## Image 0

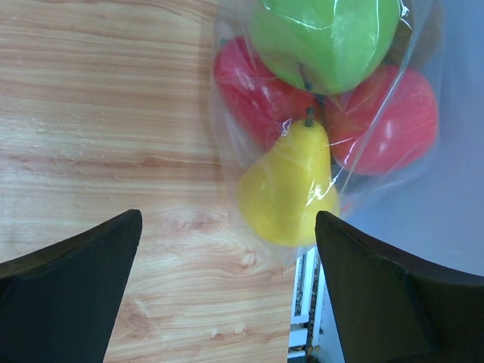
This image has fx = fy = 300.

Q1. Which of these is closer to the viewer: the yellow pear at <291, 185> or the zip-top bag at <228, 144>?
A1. The yellow pear

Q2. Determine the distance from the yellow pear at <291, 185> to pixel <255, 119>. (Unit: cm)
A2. 5.7 centimeters

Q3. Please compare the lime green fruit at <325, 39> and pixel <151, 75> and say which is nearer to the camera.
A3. The lime green fruit at <325, 39>

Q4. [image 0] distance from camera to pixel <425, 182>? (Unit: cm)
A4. 23.3 centimeters

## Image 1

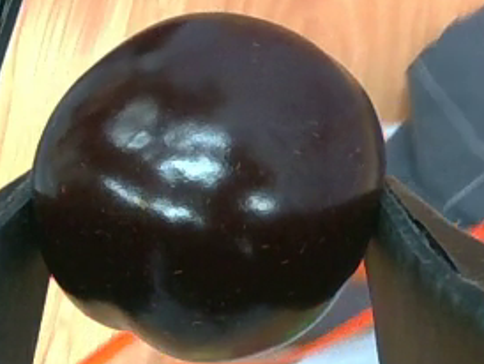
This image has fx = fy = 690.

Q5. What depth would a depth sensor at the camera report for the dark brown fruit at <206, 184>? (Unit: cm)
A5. 10.8 centimeters

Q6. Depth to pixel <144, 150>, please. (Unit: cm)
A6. 10.9 centimeters

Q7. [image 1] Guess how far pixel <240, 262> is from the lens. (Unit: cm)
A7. 11.0 centimeters

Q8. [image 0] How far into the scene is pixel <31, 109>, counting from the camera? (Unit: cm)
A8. 21.7 centimeters

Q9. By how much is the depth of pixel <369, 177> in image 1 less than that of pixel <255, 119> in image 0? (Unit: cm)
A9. 9.0 centimeters

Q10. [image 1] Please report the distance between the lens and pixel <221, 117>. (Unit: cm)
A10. 11.0 centimeters

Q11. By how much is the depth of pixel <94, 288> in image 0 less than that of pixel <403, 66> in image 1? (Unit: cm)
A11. 29.1 centimeters

